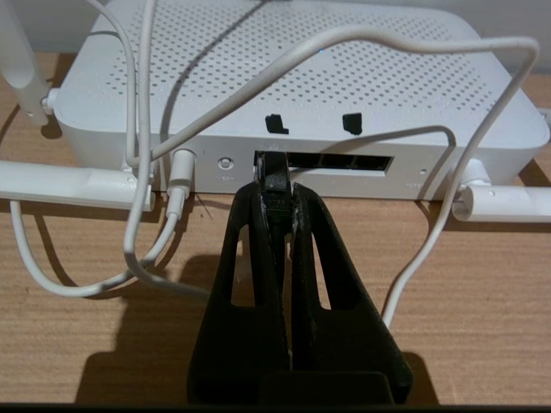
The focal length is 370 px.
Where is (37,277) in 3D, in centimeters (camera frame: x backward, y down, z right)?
(-13.3, 2.7, -9.1)

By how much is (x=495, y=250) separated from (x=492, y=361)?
0.054 metres

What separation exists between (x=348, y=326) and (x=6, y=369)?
0.401ft

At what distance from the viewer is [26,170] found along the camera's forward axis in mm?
138

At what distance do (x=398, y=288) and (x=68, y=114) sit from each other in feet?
0.514

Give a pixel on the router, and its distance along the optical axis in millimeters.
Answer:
(301, 86), 176 millimeters

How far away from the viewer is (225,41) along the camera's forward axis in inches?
7.62

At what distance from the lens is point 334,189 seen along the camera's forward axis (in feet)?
0.599

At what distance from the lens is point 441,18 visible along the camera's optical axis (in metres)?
0.230

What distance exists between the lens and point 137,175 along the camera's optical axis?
0.144 meters

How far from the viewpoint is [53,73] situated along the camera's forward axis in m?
0.236

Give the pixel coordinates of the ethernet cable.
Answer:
(275, 177)

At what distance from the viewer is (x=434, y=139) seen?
165 mm

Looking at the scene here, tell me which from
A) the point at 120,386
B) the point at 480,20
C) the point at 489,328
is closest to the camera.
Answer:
the point at 120,386

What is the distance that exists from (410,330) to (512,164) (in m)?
0.090

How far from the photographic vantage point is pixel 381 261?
0.169 m

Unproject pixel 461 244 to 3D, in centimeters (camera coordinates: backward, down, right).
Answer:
(-17.9, 1.8, 8.5)

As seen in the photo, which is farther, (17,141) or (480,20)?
(480,20)

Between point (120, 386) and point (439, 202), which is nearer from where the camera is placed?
point (120, 386)
